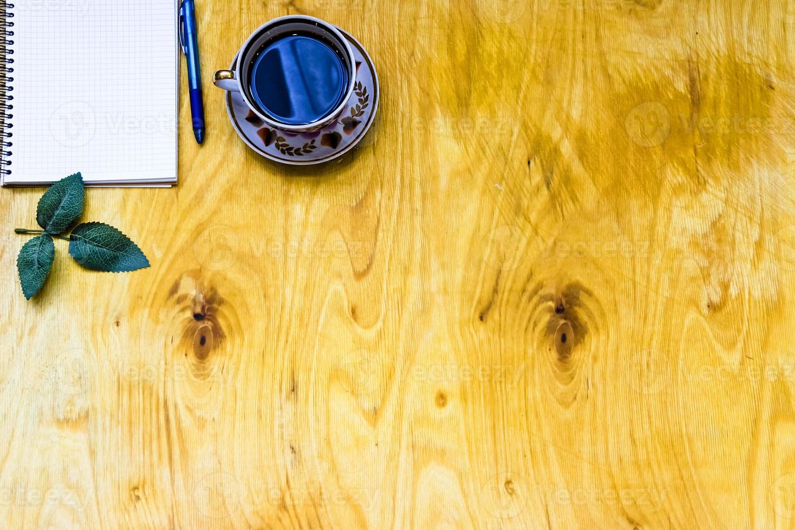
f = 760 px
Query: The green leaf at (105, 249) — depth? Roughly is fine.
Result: around 67 centimeters
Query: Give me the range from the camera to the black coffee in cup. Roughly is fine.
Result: around 65 centimeters
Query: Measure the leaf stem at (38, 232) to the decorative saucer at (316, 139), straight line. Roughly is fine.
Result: around 26 centimeters
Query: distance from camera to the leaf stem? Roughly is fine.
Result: around 68 centimeters
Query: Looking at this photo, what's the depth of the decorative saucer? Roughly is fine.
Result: around 66 centimeters
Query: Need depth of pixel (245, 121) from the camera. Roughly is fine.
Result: around 67 centimeters
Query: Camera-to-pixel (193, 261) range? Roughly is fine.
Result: around 69 centimeters
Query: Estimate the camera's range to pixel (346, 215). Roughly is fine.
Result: around 69 centimeters
